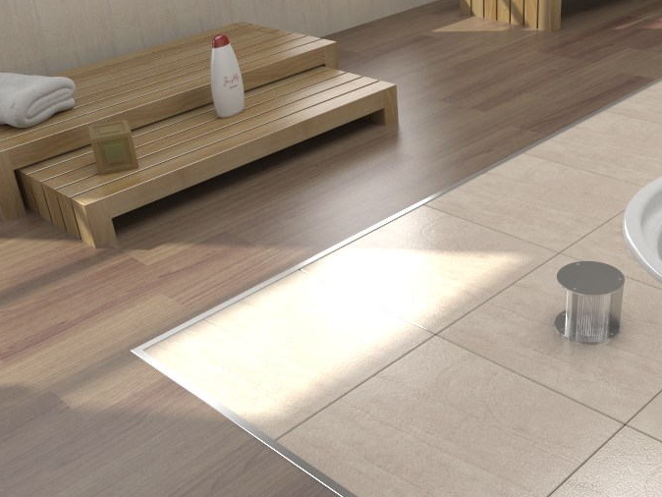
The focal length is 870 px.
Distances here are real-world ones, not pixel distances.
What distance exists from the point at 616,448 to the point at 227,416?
788mm

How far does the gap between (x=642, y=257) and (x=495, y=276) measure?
1.26ft

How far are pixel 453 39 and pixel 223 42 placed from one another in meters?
1.59

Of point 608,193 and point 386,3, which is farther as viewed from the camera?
point 386,3

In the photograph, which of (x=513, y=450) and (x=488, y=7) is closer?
(x=513, y=450)

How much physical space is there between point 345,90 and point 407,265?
1100 millimetres

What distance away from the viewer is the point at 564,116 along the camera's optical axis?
319cm

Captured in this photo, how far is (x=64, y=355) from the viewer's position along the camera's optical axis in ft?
6.88

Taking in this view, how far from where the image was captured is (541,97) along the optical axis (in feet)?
11.1

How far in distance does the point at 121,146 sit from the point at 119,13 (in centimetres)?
121

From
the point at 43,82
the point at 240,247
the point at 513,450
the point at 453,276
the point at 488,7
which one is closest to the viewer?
the point at 513,450

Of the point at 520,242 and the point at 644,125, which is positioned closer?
the point at 520,242

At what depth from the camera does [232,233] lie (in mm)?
2584

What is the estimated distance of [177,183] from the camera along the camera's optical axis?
2701 mm

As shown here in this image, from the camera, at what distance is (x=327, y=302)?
7.21 ft

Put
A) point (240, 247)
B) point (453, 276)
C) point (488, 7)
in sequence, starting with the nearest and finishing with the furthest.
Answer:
point (453, 276)
point (240, 247)
point (488, 7)

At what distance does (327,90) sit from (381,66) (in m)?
0.76

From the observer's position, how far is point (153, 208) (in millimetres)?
2784

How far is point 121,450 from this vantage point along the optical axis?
69.6 inches

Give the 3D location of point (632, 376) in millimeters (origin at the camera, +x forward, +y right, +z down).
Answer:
(1816, 641, 273)

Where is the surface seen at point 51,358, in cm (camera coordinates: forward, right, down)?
(209, -66, 26)

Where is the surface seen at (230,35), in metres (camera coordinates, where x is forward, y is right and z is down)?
(3.72, -0.42, -0.89)

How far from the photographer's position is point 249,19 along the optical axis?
411 centimetres
